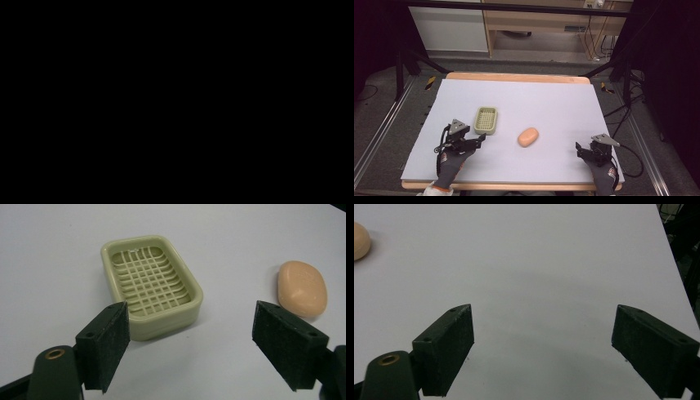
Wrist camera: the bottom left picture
- I'm wondering whether the dish at pixel [151, 286] is less wide than 7 inches. Return a boolean.
- true
- What is the depth value of the soap at pixel [303, 287] in inches? Tell me briefly.
- The soap at pixel [303, 287] sits about 8.3 inches away.
- Find the depth of the dish at pixel [151, 286]. In inches, please. Tell me briefly.
- The dish at pixel [151, 286] sits about 7.6 inches away.
